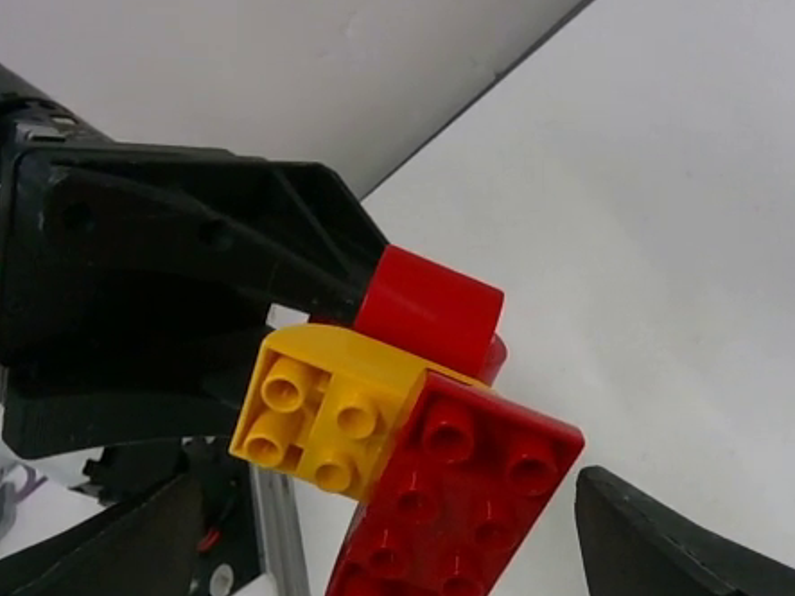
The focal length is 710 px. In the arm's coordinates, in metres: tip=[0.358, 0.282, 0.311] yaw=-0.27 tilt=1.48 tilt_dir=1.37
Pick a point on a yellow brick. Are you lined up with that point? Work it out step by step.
Yellow brick: pixel (316, 415)
Where the gripper would land if it went straight down: (387, 484)
Error right in the image ≈ -0.005 m
Error up in the image ≈ 0.010 m
Image right, in the arm's axes = (cos(yaw), sin(yaw)) = (cos(-0.27), sin(-0.27)) = (0.964, -0.267)
Image up, in the arm's axes = (-sin(yaw), cos(yaw)) = (0.267, 0.964)
Move = error right × image right + error up × image up = -0.005 × (0.964, -0.267) + 0.010 × (0.267, 0.964) = (-0.002, 0.011) m
Goal = tip + move = (0.358, 0.282) + (-0.002, 0.011) = (0.356, 0.293) m
Length of the move = √((-0.002)² + 0.011²) = 0.011 m
Lined up (within 0.02 m)? 0.011 < 0.02, so yes
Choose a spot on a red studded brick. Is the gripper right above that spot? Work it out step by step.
Red studded brick: pixel (454, 514)
Where the gripper would land if it went straight down: (387, 484)
Error right in the image ≈ 0.014 m
Error up in the image ≈ -0.010 m
Image right, in the arm's axes = (cos(yaw), sin(yaw)) = (cos(-0.27), sin(-0.27)) = (0.964, -0.267)
Image up, in the arm's axes = (-sin(yaw), cos(yaw)) = (0.267, 0.964)
Move = error right × image right + error up × image up = 0.014 × (0.964, -0.267) + (-0.010) × (0.267, 0.964) = (0.011, -0.013) m
Goal = tip + move = (0.358, 0.282) + (0.011, -0.013) = (0.369, 0.269) m
Length of the move = √(0.011² + (-0.013)²) = 0.017 m
Lined up (within 0.02 m)? 0.017 < 0.02, so yes
